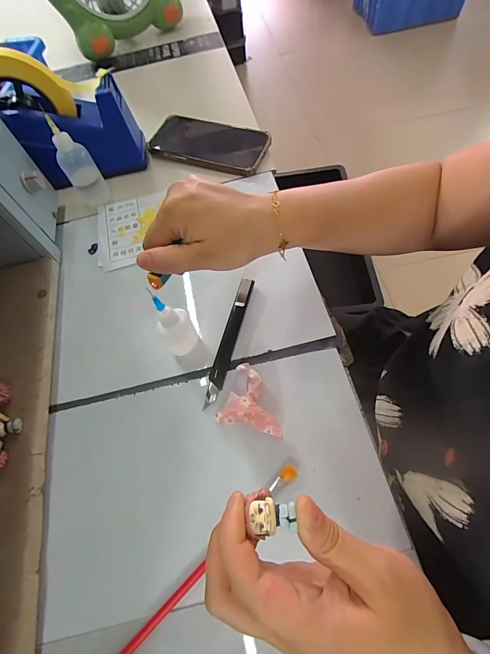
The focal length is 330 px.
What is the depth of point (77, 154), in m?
0.38
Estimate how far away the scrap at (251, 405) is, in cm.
29.6
